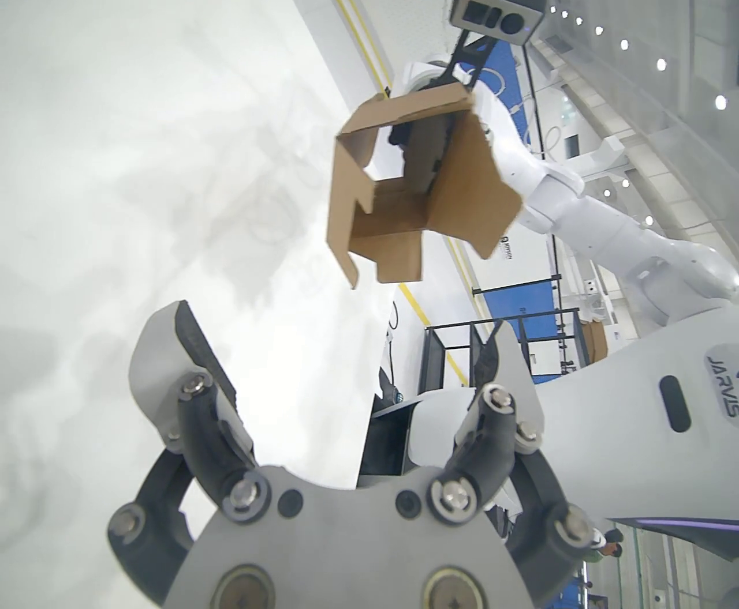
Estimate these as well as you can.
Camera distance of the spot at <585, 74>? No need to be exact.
166 inches
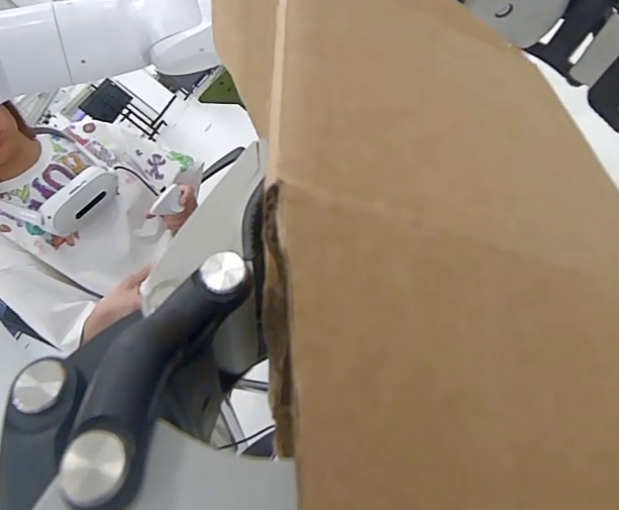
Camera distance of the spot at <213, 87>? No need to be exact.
40 inches
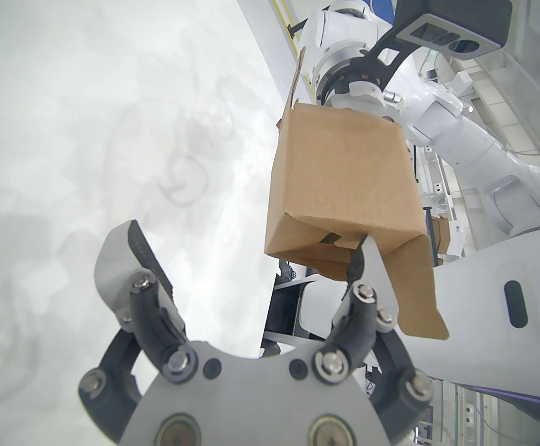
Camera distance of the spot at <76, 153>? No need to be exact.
7 inches
